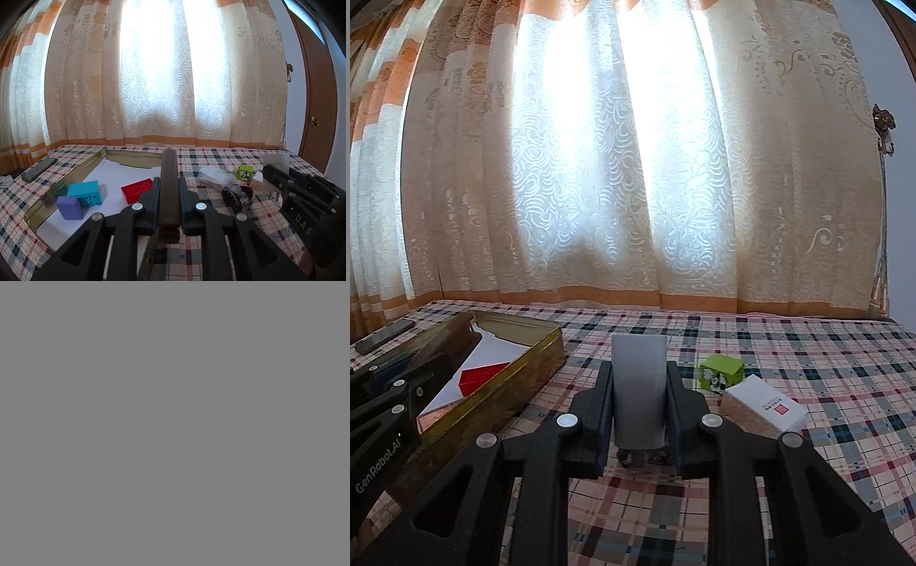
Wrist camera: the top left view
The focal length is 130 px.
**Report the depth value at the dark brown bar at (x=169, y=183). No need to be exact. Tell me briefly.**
Estimated at 106 mm.

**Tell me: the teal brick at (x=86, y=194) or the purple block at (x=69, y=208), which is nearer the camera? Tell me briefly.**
That would be the purple block.

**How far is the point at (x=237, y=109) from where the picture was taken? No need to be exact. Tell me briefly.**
About 455 mm from the camera.

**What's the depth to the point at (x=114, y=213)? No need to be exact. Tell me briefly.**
About 191 mm from the camera.

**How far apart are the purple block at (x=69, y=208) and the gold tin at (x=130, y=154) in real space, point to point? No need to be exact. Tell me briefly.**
I get 215 mm.

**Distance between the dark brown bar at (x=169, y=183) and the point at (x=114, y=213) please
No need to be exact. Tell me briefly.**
They're about 151 mm apart.

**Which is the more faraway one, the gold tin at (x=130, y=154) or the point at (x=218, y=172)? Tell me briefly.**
It would be the gold tin at (x=130, y=154).

